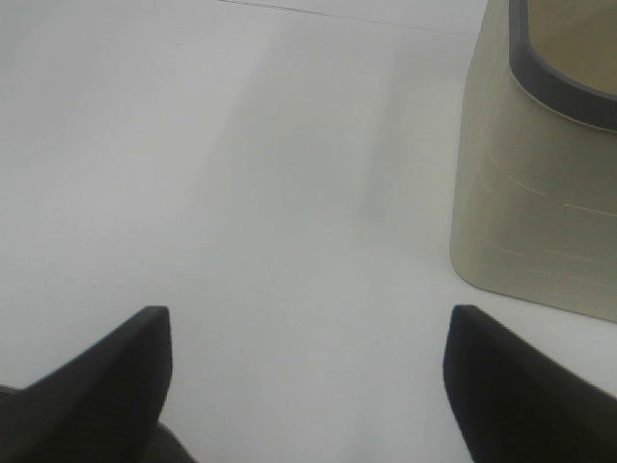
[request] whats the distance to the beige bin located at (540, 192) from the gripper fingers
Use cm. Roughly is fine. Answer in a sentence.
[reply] Distance is 25cm.
